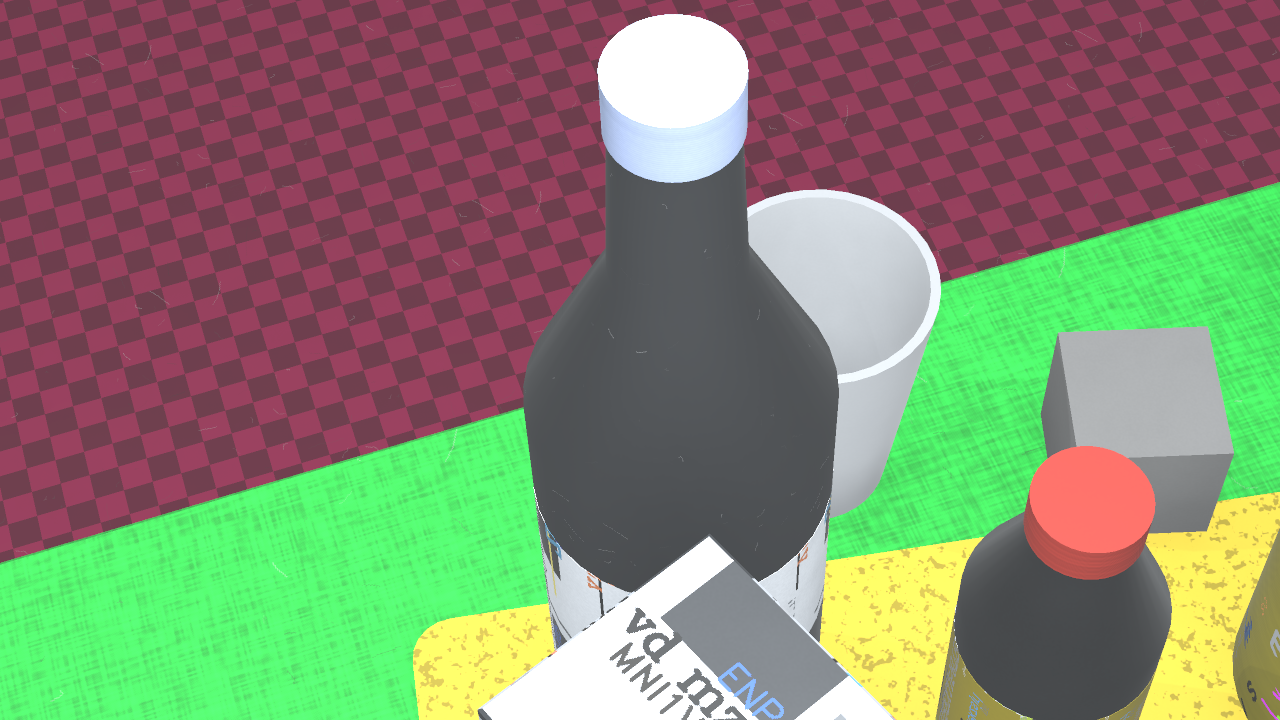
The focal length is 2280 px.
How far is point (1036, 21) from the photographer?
6.587ft

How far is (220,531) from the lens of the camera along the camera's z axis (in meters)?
0.75

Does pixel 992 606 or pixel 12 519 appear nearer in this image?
pixel 992 606

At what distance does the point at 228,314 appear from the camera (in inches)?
73.00

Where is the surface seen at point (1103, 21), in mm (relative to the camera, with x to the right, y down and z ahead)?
(407, -297, 2006)

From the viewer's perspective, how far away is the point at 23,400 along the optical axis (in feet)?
5.95

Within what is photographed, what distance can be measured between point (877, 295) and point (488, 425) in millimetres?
142

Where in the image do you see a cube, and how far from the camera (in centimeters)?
(1146,413), 70.5 centimeters

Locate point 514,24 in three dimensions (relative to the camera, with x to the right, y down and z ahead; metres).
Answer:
(-0.111, -0.297, 2.023)

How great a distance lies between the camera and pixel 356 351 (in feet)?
6.00

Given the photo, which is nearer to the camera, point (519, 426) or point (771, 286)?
point (771, 286)

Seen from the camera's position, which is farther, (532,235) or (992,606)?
(532,235)

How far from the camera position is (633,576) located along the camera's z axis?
55.2cm

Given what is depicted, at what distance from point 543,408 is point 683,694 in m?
0.09

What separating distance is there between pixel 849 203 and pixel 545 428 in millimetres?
194

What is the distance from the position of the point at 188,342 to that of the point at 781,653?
1.42 m

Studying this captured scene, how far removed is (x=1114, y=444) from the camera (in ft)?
2.29

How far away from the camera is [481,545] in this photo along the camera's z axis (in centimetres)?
74.4
